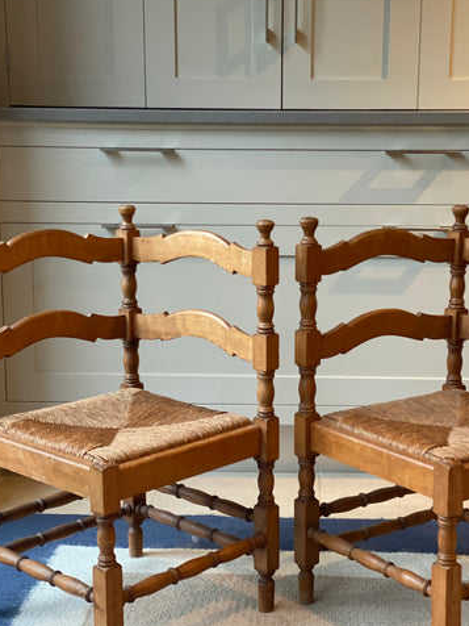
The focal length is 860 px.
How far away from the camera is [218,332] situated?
5.12ft

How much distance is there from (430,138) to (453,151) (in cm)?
7

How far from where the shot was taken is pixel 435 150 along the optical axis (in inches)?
86.1

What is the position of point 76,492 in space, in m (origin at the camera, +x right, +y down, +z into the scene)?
(-0.24, 0.28, 1.34)

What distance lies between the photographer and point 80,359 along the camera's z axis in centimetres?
234

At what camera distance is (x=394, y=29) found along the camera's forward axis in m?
2.40

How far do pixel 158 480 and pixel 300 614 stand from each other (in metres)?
0.44

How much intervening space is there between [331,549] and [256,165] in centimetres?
107

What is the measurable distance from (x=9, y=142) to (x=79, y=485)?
120cm

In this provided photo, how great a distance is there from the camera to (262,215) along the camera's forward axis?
89.1 inches

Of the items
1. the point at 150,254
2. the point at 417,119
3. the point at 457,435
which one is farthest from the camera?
the point at 417,119

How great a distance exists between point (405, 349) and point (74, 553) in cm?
101

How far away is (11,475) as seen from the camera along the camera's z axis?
7.84 ft

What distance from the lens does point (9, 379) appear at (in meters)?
2.33

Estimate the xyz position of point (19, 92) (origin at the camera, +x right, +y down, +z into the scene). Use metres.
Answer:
(-0.62, -0.63, 2.48)

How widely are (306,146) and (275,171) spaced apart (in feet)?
0.34

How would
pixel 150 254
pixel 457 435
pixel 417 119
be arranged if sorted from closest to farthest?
pixel 457 435
pixel 150 254
pixel 417 119

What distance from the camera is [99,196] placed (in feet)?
7.42

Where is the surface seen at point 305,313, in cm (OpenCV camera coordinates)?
(13, 0, 153)

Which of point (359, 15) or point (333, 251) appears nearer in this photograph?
point (333, 251)

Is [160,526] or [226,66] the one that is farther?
[226,66]

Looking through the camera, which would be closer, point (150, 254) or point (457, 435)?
point (457, 435)

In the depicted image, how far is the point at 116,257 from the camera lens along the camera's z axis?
5.65 feet
